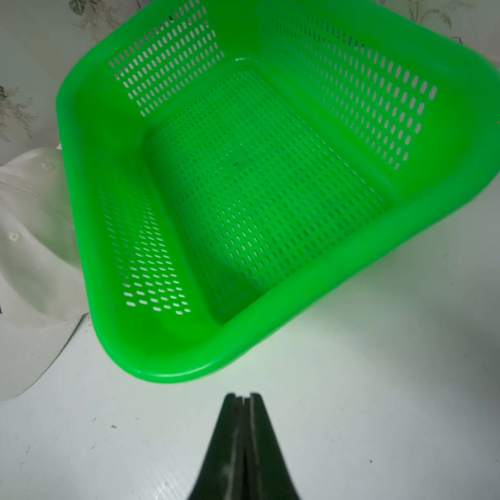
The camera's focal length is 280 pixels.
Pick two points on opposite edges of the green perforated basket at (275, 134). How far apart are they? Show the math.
True size ≈ 26.5 cm
Opposite edges: (81, 256), (420, 27)
Apparent size = √((420 − 81)² + (256 − 27)²) = 409 px
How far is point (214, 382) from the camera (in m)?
0.23
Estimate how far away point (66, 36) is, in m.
0.46
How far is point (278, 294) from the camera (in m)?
0.14
